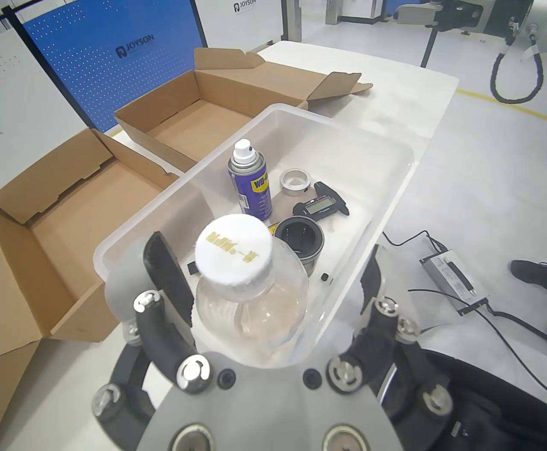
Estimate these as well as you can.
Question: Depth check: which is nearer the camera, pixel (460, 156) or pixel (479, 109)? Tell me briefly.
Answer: Pixel (460, 156) is closer to the camera.

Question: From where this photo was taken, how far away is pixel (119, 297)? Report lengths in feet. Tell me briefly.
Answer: Close to 0.3 ft.

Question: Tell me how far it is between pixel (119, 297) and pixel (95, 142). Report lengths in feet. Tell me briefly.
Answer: Best guess: 1.5 ft.

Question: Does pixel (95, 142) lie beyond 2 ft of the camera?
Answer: no

